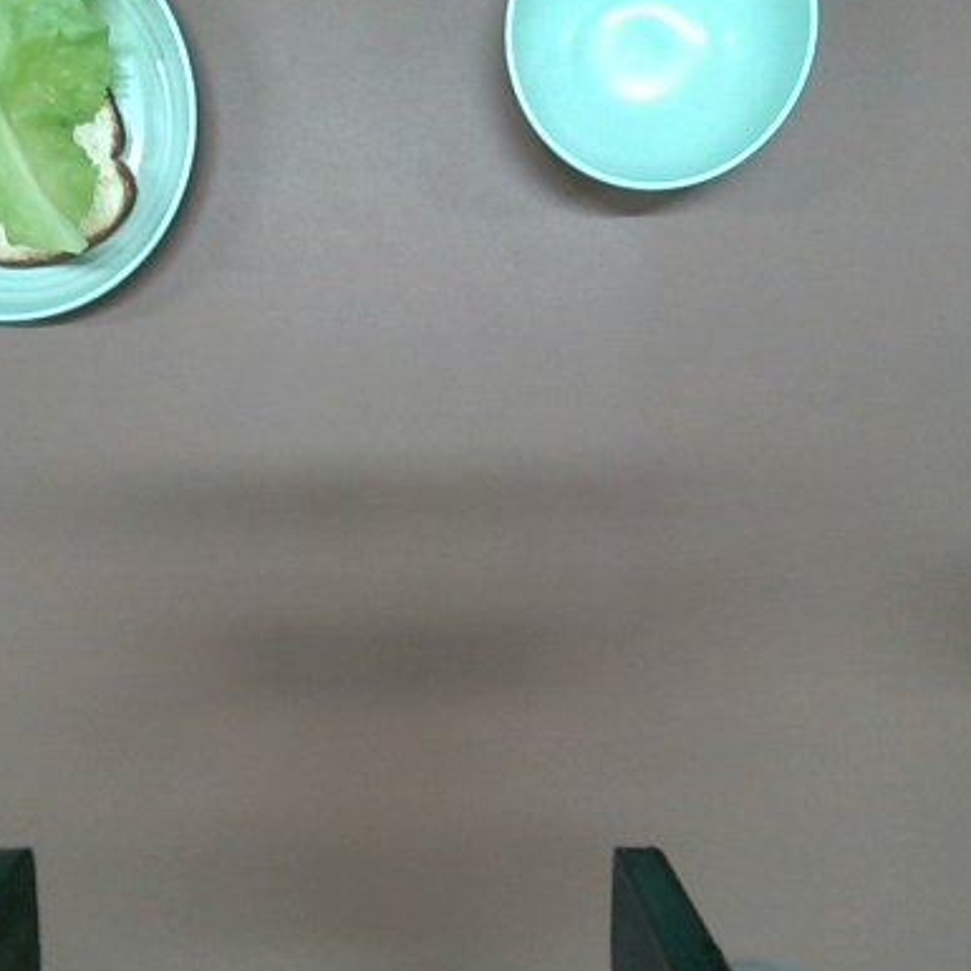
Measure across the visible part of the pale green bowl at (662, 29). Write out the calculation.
Real span ≈ 13.5 cm
Edges: (505, 37), (818, 37)
Span in the image = 818 − 505 = 313 px
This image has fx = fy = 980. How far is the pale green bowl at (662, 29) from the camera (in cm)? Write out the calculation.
Depth = focal length × real span / span in the image = 980 × 13.5 / 313 = 42.3 cm
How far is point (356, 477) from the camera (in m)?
0.521
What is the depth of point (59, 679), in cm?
55.0
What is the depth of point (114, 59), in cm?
47.7
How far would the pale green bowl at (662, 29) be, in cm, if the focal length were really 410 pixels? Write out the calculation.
Depth = focal length × real span / span in the image = 410 × 13.5 / 313 = 17.7 cm
